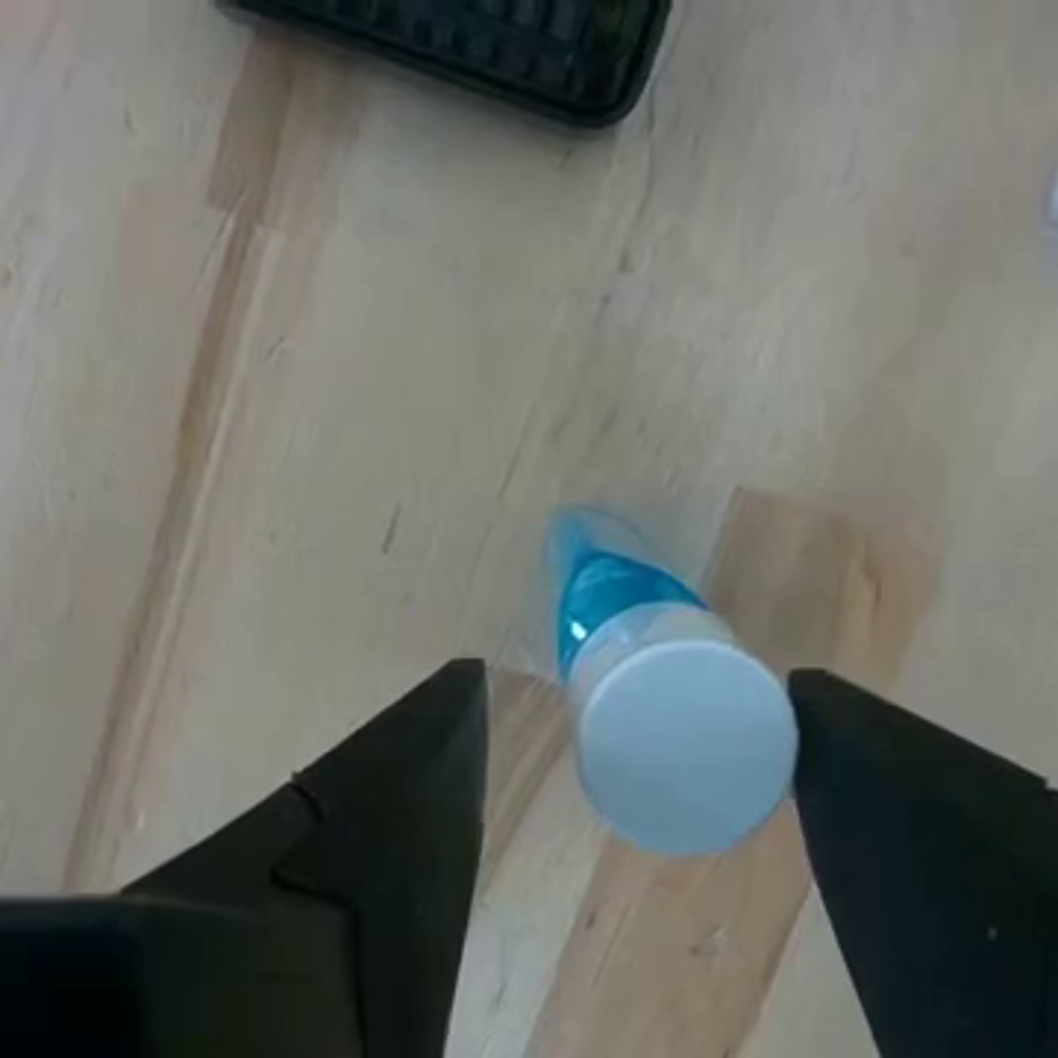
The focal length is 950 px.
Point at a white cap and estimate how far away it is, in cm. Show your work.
Pixel: (683, 706)
Edges: (597, 808), (749, 656)
Size in pixels = √((749 − 597)² + (808 − 656)²) = 215 px
Physical size ≈ 2.0 cm
Depth = focal length × physical size / size in pixels = 950 × 2.0 / 215 = 8.8 cm
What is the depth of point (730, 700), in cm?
9.0
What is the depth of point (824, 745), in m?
0.092
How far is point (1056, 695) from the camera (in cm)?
17.9
